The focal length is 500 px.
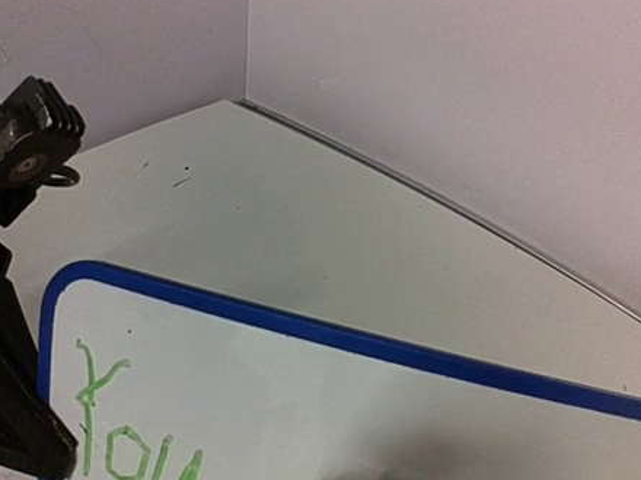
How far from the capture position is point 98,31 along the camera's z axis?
1.741 feet

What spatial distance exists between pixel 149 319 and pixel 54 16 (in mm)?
505

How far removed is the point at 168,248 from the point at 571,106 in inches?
16.23

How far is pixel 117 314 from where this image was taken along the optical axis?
5.65 inches

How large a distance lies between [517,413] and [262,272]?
1.100 feet

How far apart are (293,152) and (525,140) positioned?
0.278 m

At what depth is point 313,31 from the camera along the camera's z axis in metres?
0.623

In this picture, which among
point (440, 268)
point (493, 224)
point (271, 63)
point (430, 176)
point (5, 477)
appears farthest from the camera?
point (271, 63)

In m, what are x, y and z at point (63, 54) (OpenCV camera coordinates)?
(-0.298, -0.223, 0.511)

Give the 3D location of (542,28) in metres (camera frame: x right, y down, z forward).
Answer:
(0.214, -0.209, 0.428)

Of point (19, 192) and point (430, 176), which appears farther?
point (430, 176)

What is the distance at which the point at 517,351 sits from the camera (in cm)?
39.0

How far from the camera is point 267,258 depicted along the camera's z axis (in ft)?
1.493

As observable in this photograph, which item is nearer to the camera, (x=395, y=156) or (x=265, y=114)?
(x=395, y=156)

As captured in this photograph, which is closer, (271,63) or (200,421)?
(200,421)

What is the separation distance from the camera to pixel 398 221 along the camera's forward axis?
0.519 meters

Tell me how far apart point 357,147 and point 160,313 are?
54.7 centimetres

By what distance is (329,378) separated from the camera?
130 mm

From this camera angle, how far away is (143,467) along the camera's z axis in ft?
0.470

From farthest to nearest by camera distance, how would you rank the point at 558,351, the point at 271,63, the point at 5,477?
the point at 271,63
the point at 558,351
the point at 5,477

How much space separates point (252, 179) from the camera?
1.838 ft

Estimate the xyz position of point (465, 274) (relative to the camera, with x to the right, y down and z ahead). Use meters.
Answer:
(0.138, 0.031, 0.465)

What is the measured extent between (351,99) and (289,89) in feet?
0.366
